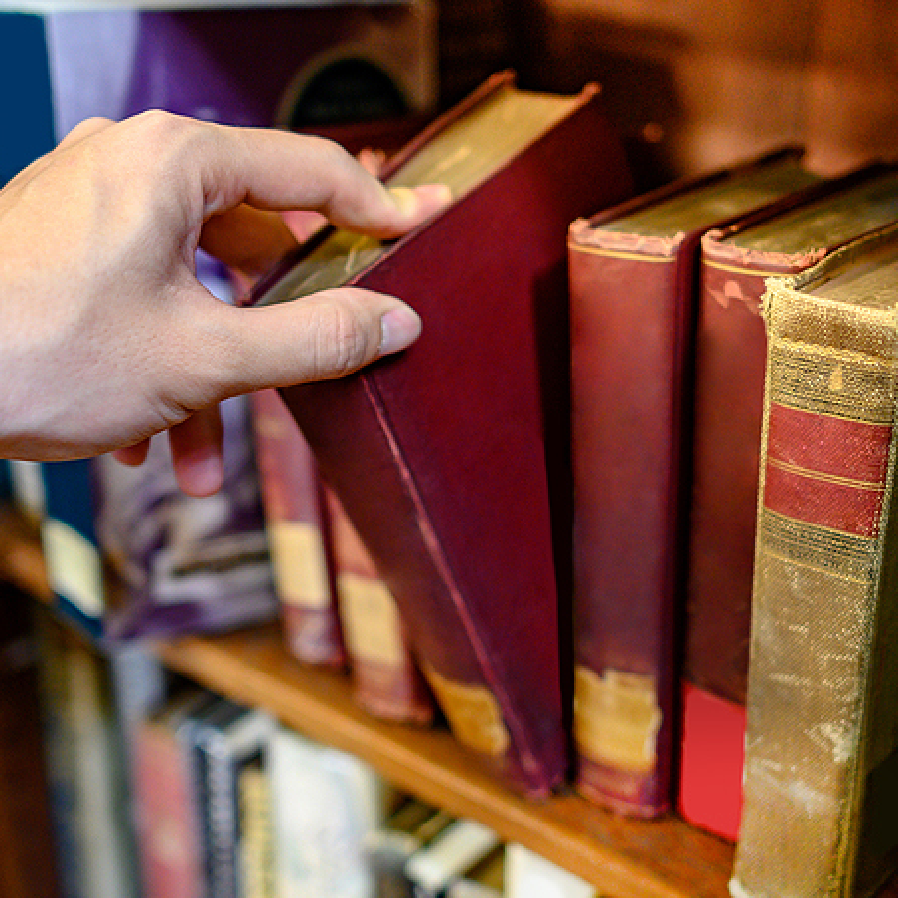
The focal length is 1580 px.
Could you estimate how far the tan frayed spine book at (861,553) is from the camera (cm)? Format: JSON
Answer: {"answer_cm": 48.6}
Is the spot at pixel (267,364) more in the foreground than the spot at pixel (517,666)? Format: JSON
Answer: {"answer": true}
I need the actual distance from the spot at pixel (267,364) to the red leather book at (471,408), not the on-screen one. In cm, please. Format: JSON
Answer: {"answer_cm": 8.2}
How far is the spot at pixel (271,173) away from the tan frayed spine book at (861,553) (cm)? Format: JSON
Answer: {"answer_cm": 23.8}
distance from the spot at pixel (229,175) to the spot at pixel (517,666) (cm)? Format: JSON
Answer: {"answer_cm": 20.9}
What's the camera depth reading for the red leather book at (471,408) (cm)? Format: JSON
Answer: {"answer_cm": 56.2}
Guess how far the spot at pixel (271,173) is from the lens. In cm, please. Format: JSON
Answer: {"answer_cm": 55.0}
